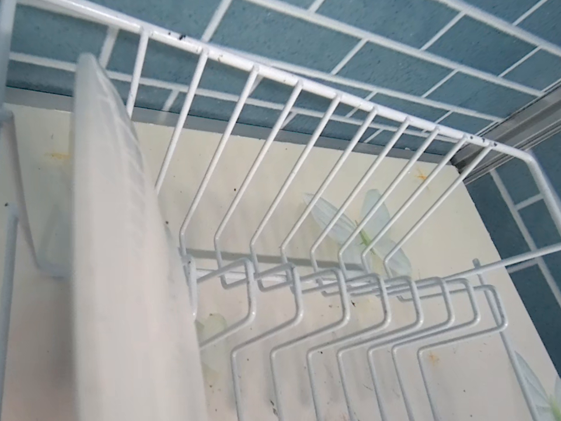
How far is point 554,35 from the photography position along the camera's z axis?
43.4 centimetres

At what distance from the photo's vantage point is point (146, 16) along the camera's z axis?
24.7 cm

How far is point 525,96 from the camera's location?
1.718 ft

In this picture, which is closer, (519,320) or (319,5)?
(319,5)

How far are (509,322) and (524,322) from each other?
27 millimetres

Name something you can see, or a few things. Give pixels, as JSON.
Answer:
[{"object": "white wire dish rack", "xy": [399, 128]}]

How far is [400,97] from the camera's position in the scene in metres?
0.436

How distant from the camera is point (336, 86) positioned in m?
0.383

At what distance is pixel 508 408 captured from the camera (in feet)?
1.278

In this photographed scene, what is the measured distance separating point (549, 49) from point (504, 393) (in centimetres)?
29.9

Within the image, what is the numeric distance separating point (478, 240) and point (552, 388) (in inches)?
5.77

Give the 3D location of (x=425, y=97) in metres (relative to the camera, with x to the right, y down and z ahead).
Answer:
(0.135, -0.103, 0.451)

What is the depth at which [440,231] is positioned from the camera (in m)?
0.458

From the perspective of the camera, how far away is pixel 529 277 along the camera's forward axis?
56.1cm

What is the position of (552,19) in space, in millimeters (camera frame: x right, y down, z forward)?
(215, -148, 411)

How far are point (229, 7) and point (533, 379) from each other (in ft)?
1.371
